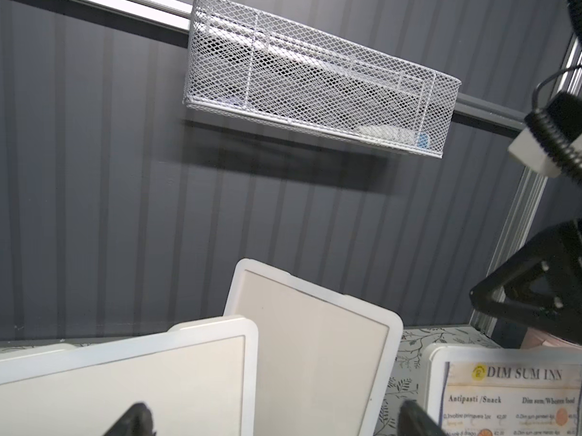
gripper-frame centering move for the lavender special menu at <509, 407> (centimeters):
right 18, down 14
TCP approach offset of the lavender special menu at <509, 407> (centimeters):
10
